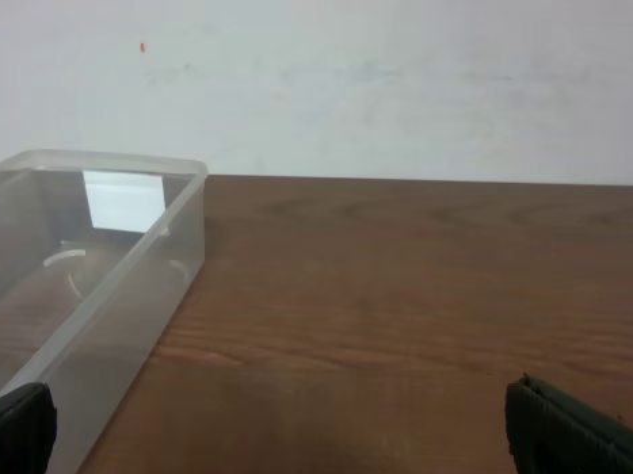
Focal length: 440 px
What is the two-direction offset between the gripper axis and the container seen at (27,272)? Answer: left by 9.8 in; down by 5.2 in
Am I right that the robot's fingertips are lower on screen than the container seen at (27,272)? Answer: yes
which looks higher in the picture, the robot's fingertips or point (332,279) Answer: point (332,279)
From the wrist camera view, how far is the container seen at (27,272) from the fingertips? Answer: 15.7 in
